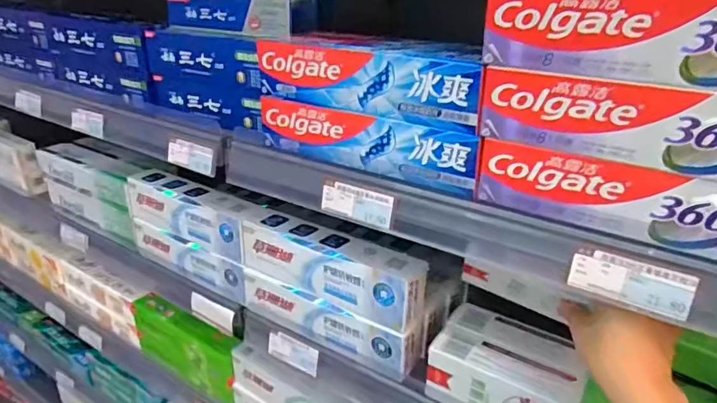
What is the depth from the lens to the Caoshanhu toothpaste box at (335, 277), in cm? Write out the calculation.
Edges: (240, 235), (423, 300)
True size across the line of sight ≈ 21.4 cm
Size in pixels = √((423 - 240)² + (300 - 235)²) = 194 px
Focal length ≈ 500 px
Distance = focal length · true size / size in pixels = 500 · 21.4 / 194 = 55.2 cm
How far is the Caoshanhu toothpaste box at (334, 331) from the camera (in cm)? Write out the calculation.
Edges: (245, 299), (422, 354)
True size across the line of sight ≈ 20.9 cm
Size in pixels = √((422 - 245)² + (354 - 299)²) = 185 px
Distance = focal length · true size / size in pixels = 500 · 20.9 / 185 = 56.5 cm
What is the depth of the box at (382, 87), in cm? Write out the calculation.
Edges: (257, 60), (480, 88)
True size across the line of sight ≈ 19.5 cm
Size in pixels = √((480 - 257)² + (88 - 60)²) = 225 px
Distance = focal length · true size / size in pixels = 500 · 19.5 / 225 = 43.3 cm
